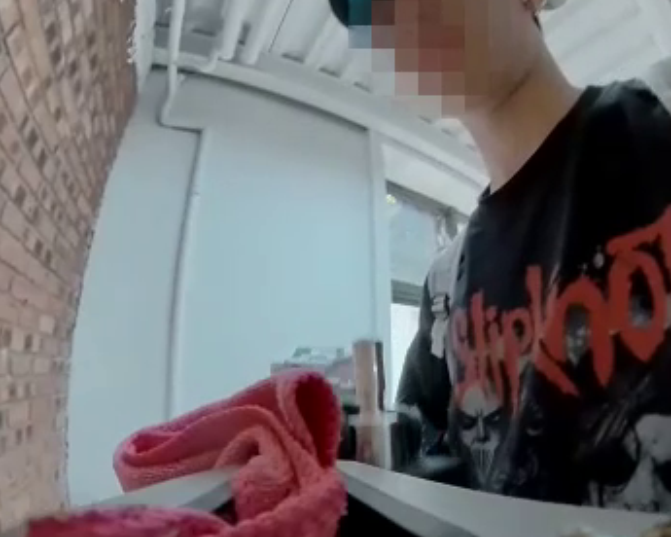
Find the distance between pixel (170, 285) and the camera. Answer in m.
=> About 1.09m.
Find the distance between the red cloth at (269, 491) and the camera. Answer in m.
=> About 0.07m.
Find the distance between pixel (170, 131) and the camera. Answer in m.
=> About 1.30m.
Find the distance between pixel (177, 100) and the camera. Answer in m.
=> About 1.36m.
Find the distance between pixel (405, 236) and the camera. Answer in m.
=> About 2.16m.
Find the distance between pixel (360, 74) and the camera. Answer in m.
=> About 1.77m.
